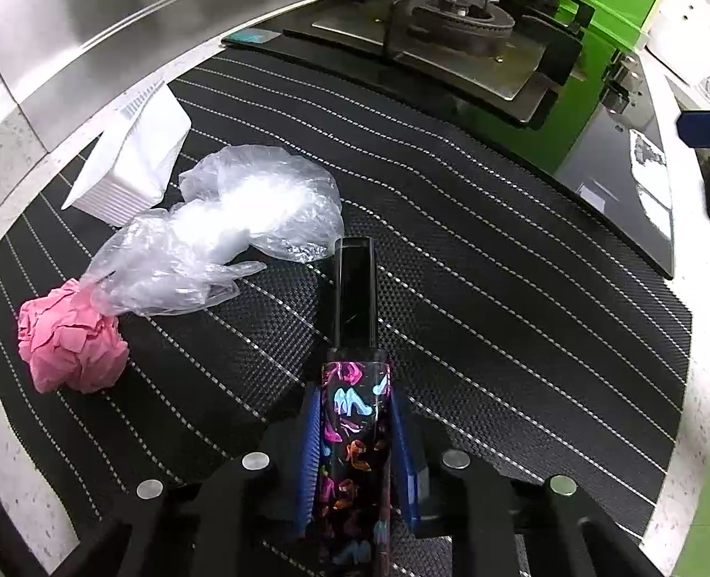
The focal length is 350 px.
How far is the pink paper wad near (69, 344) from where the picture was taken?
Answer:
9.4 cm.
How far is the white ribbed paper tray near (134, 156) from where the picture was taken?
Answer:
12.9 cm.
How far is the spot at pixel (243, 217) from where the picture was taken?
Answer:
12.1 cm.
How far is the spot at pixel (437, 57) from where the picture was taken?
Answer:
23.2 cm.
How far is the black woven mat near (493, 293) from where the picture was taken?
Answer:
15.5 cm.
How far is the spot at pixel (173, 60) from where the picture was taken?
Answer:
24.3 cm.
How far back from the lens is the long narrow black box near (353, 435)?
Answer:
10.1 cm.
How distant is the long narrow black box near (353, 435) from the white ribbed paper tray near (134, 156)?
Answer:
14.8 cm.
